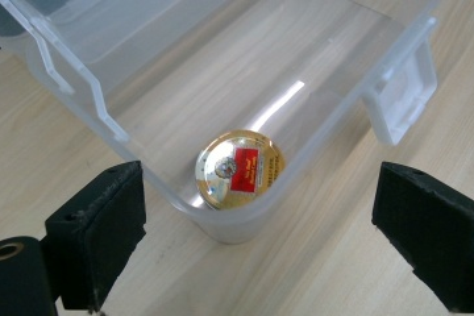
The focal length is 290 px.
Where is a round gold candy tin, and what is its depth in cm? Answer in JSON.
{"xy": [241, 161], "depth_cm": 22.2}
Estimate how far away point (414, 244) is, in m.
0.081
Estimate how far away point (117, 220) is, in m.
0.077
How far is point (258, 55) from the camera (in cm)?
30.5
